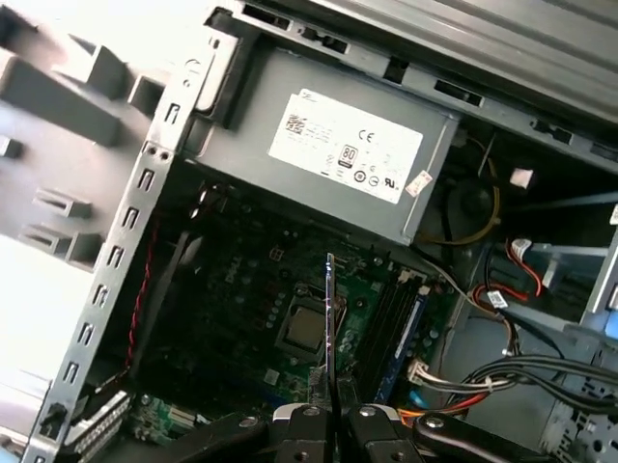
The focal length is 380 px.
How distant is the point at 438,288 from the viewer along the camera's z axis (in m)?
0.347

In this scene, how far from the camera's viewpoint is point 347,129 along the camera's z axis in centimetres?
21.5

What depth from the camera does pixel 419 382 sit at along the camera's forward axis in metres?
0.331

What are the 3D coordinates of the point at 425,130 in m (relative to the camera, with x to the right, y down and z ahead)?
(0.066, -0.060, 0.215)

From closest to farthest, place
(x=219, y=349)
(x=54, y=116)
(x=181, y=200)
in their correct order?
1. (x=181, y=200)
2. (x=54, y=116)
3. (x=219, y=349)

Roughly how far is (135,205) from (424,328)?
267 millimetres

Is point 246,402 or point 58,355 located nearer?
point 246,402

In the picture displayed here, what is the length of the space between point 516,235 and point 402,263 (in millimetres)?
98

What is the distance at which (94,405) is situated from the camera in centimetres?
26.3

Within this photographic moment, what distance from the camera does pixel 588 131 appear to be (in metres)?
0.204

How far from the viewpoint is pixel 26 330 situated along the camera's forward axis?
372mm

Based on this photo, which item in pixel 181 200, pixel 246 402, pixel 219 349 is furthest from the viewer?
pixel 219 349

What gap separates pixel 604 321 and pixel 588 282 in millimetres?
169

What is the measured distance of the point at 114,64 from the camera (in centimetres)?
35.0

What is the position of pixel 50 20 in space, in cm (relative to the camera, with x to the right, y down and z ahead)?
(-25.1, -21.2, 37.0)

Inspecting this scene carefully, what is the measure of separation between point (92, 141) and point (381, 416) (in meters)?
0.375

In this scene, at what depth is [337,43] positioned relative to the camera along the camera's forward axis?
207 mm

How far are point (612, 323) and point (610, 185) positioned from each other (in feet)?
0.272

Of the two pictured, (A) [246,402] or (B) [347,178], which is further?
(A) [246,402]

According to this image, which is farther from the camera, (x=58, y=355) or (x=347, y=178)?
(x=58, y=355)

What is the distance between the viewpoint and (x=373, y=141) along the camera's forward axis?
21.5 cm

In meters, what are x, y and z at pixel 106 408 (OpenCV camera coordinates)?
(-0.159, 0.136, 0.299)

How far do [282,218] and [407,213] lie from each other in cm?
16.3
